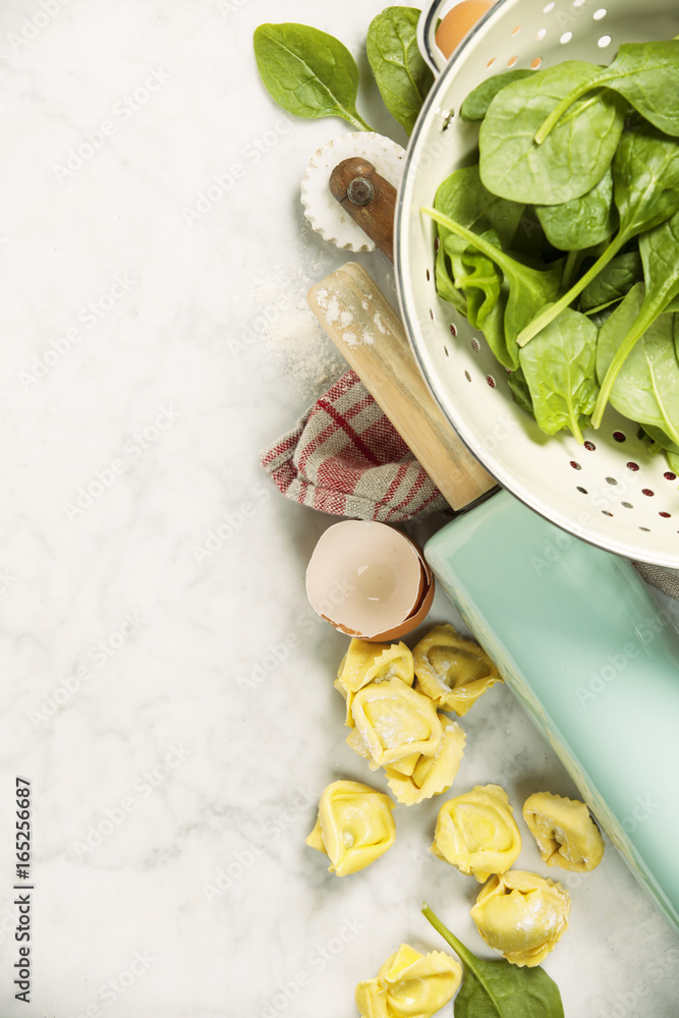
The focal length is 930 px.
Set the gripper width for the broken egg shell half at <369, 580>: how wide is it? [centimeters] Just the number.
4.4
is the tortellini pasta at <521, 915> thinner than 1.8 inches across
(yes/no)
yes
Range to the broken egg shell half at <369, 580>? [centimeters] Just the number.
32.3
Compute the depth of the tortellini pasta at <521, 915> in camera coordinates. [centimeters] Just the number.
32.2
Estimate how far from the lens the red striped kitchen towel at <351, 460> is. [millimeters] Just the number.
327
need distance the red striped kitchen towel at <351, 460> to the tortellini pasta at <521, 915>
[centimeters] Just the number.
16.9
